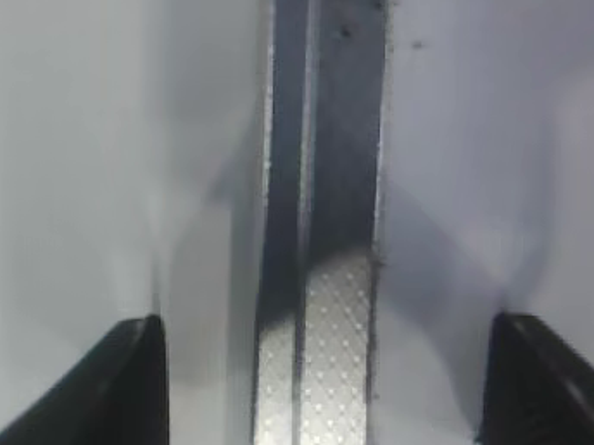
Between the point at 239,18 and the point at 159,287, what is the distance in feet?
0.136

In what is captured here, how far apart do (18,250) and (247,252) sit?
0.033 m

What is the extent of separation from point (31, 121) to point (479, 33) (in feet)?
0.212

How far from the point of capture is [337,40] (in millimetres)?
118

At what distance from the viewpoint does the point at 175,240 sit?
0.413 ft

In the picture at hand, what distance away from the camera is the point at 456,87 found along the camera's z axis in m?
0.121

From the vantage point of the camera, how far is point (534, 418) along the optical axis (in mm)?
99

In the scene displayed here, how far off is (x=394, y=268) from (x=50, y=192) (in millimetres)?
52

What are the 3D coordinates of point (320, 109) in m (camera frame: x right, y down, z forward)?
(0.003, -0.016, 0.121)

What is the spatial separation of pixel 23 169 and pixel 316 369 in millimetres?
53

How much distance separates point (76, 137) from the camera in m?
0.121

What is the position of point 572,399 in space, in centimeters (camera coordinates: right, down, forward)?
(3.0, 1.9, 9.3)

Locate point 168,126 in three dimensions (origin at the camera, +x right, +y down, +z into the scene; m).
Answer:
(-0.018, -0.014, 0.121)

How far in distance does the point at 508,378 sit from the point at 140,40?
6.7 cm

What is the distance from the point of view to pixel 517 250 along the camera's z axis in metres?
0.128

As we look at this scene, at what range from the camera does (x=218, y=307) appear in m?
0.129

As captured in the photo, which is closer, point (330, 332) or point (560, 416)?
point (560, 416)

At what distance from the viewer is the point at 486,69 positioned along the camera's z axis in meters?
0.120

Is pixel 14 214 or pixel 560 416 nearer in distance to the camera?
pixel 560 416

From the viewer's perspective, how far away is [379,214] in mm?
126
